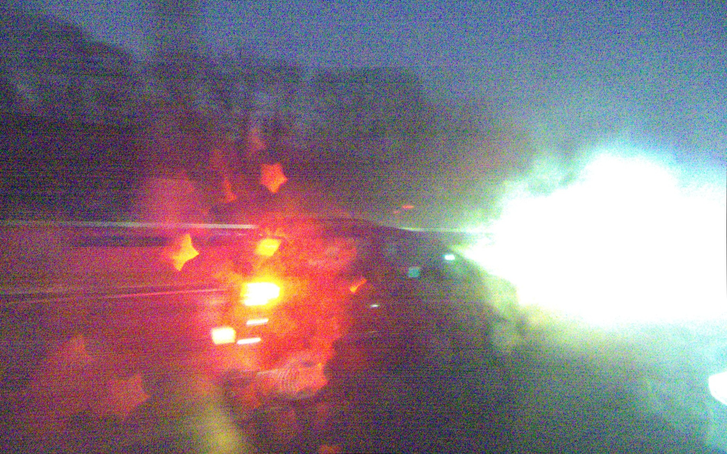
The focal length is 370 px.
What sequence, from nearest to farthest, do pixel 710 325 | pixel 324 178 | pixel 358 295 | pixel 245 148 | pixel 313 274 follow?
pixel 313 274
pixel 358 295
pixel 710 325
pixel 324 178
pixel 245 148

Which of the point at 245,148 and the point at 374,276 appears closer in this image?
the point at 374,276

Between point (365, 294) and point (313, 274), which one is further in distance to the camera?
point (365, 294)

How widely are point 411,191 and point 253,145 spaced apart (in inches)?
904

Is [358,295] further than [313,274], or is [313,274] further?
[358,295]

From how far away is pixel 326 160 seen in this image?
5759 centimetres

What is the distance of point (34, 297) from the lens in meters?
7.70

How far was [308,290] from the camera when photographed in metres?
3.16

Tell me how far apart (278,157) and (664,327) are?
5255 centimetres

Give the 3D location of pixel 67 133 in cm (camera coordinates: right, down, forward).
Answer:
(-3392, -1054, 4235)

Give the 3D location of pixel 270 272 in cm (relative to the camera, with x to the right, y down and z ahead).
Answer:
(-93, 40, 364)

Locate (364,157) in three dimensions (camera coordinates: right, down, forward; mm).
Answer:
(-333, -11357, 60739)

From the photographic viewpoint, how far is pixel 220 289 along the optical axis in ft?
9.13

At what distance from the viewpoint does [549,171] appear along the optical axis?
67911 millimetres

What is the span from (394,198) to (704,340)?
43.1 m

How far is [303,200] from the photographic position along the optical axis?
41.4 meters

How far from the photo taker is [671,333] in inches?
220

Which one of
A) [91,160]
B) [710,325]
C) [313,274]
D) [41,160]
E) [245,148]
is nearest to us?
[313,274]

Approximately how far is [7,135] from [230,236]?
53.2 metres

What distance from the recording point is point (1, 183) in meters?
28.6

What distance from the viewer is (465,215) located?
54.7 meters

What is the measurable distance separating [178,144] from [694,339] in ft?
37.3

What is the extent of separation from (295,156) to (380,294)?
5398 centimetres
